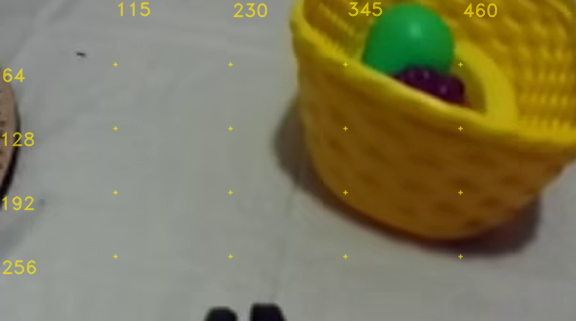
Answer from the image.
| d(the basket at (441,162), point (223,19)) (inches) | 10.4 |
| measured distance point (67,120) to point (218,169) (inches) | 4.3 |
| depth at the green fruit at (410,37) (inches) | 15.4 |
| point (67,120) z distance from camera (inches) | 14.7 |
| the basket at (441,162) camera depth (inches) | 11.1 |
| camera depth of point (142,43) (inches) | 17.5 |
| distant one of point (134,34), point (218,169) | point (134,34) |
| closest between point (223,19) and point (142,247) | point (142,247) |
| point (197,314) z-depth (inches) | 11.3 |
